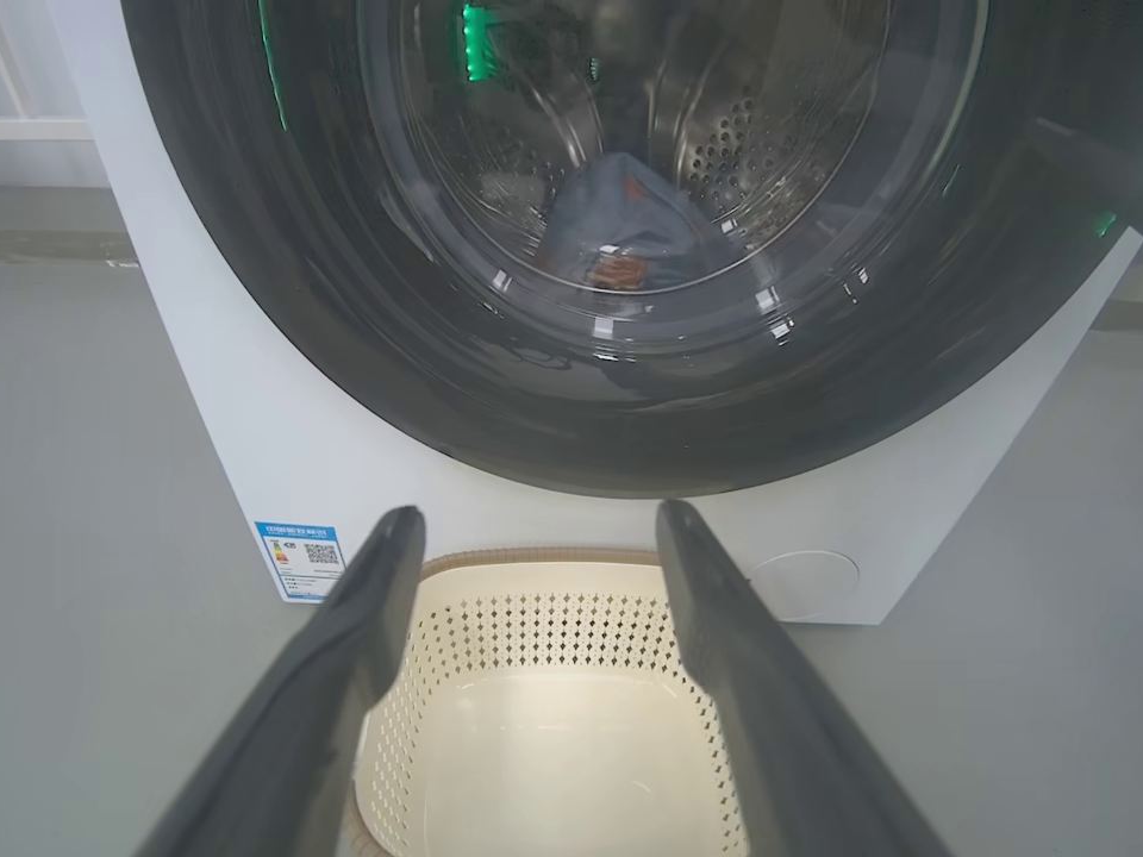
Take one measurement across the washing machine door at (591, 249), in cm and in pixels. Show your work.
Actual size ≈ 43.0 cm
Edge pixels: (220, 249), (1106, 249)
Size in the image = 1106 - 220 = 886 px
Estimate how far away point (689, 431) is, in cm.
35.2
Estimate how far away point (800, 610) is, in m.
0.519
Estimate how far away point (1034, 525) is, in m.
0.672
